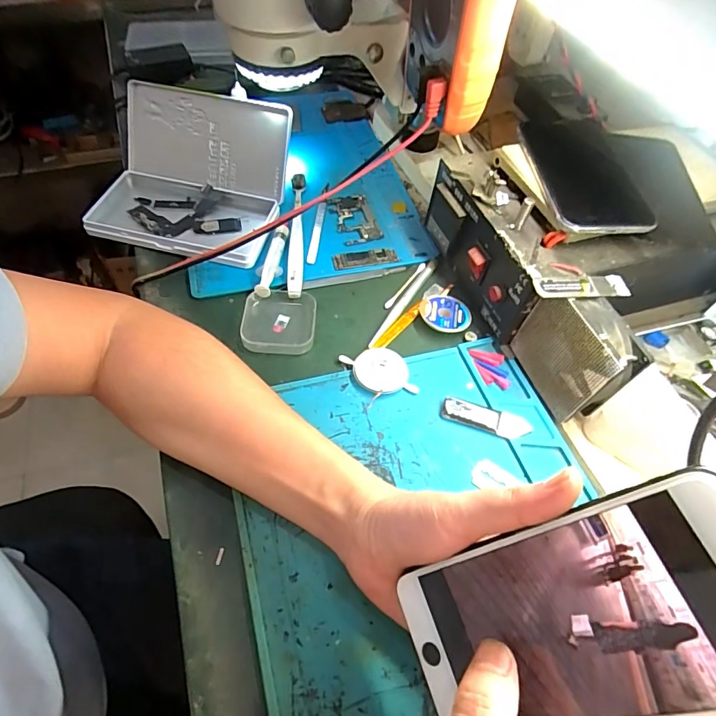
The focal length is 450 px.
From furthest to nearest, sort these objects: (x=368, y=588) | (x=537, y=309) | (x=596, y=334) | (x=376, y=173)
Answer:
(x=376, y=173) > (x=537, y=309) > (x=596, y=334) > (x=368, y=588)

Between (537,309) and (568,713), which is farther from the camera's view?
(537,309)

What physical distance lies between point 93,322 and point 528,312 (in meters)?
0.31

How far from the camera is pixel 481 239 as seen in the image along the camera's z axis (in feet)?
1.26

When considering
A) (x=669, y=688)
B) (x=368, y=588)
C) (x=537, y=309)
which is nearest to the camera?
(x=669, y=688)

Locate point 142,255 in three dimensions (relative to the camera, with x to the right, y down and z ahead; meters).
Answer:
(-0.215, -0.102, 0.437)

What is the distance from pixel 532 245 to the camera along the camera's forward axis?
13.80 inches

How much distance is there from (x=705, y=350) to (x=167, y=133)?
571mm

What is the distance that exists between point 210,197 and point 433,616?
0.44m

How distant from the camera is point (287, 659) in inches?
9.99

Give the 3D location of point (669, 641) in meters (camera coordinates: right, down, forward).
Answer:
(0.114, 0.105, 0.169)

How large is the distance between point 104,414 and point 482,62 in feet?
3.61

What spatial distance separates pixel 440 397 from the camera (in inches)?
14.34

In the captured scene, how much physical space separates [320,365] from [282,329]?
5.2 centimetres

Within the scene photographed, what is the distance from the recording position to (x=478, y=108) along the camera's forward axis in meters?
0.33

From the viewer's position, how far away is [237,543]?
0.951 feet

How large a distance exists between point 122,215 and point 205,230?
8.7 centimetres

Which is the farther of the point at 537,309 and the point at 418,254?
the point at 418,254

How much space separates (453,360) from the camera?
0.39 m

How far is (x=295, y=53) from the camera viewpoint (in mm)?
393

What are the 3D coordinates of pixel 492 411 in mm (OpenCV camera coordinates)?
(104, 42, 354)

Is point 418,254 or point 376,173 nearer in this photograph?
point 418,254

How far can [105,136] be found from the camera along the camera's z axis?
0.92m
